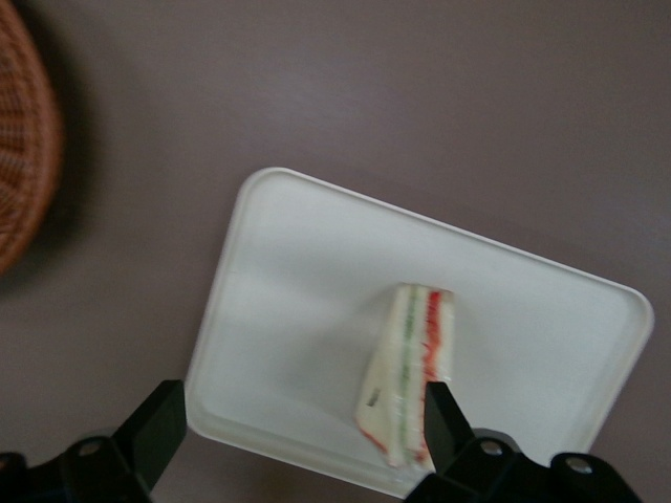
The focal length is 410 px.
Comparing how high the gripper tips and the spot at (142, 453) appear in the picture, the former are higher.
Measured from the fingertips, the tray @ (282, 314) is 216mm away.
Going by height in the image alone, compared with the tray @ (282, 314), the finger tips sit lower.
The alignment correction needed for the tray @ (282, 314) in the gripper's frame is 38mm to the left and 36mm down.
